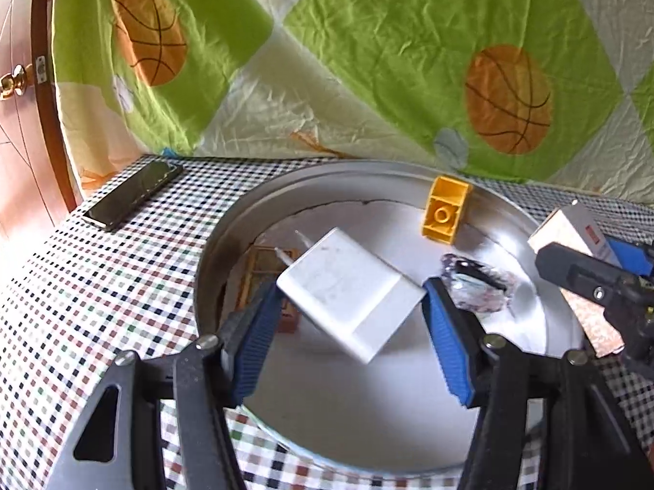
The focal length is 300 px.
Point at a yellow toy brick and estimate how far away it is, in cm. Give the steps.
Position in the image: (449, 193)
Endpoints: (427, 203), (461, 215)
Size in the image = √((461 - 427)² + (215 - 203)²) = 36 px
Real size ≈ 3.4 cm
Depth = focal length · real size / size in the image = 300 · 3.4 / 36 = 28.3 cm
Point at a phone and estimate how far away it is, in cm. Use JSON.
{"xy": [107, 215], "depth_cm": 27.1}
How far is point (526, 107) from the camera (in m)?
0.35
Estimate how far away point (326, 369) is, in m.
0.17
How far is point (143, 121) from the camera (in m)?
0.36
